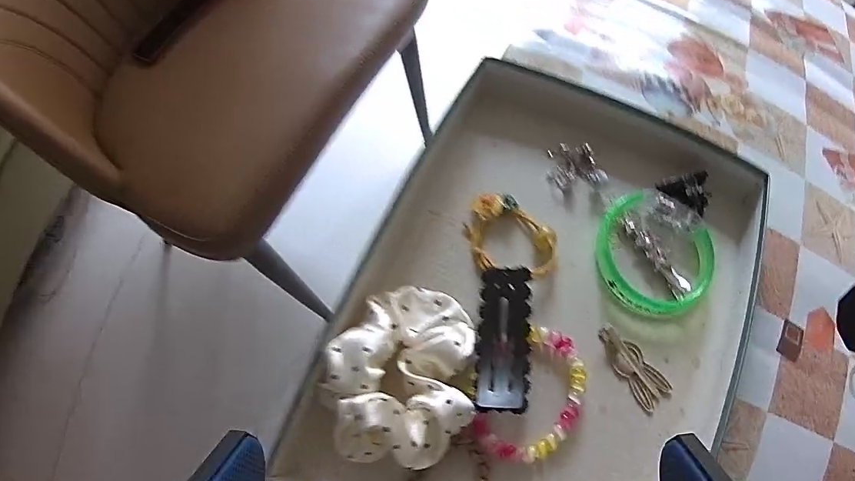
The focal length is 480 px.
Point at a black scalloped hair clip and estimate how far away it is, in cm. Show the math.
Position in the image: (503, 339)
Opposite edges: (476, 340), (528, 340)
Apparent span = 528 - 476 = 52 px
Actual span ≈ 2.8 cm
Distance = focal length * actual span / apparent span = 480 * 2.8 / 52 = 25.8 cm
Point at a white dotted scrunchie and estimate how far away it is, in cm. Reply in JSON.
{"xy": [390, 374], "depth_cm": 25.0}
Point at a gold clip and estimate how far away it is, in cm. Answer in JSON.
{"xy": [636, 370], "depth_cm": 25.7}
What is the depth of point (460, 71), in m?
1.05
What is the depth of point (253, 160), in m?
0.46
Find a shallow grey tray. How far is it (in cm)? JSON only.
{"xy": [753, 266], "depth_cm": 25.0}
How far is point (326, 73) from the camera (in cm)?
49.1
